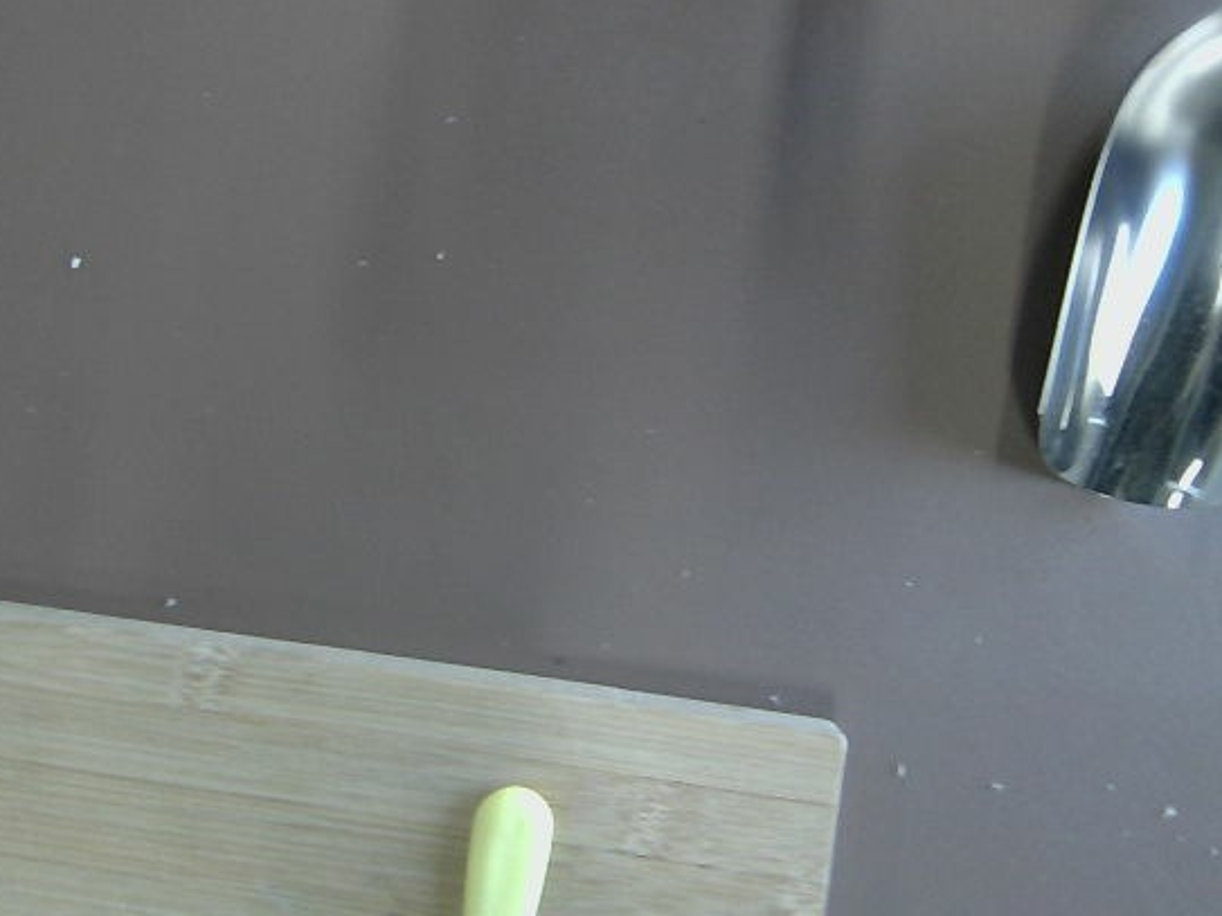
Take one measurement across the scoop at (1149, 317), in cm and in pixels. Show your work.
True span ≈ 12.5 cm
Endpoints: (1149, 61), (1149, 503)
Span in pixels = 503 − 61 = 442 px
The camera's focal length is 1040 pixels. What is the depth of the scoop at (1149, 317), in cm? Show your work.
Depth = focal length × true span ÷ span in pixels = 1040 × 12.5 ÷ 442 = 29.4 cm
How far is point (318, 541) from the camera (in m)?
0.322
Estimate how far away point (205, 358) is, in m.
0.325
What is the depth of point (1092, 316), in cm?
29.5
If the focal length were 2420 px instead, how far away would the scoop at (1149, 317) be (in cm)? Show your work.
Depth = focal length × true span ÷ span in pixels = 2420 × 12.5 ÷ 442 = 68.4 cm
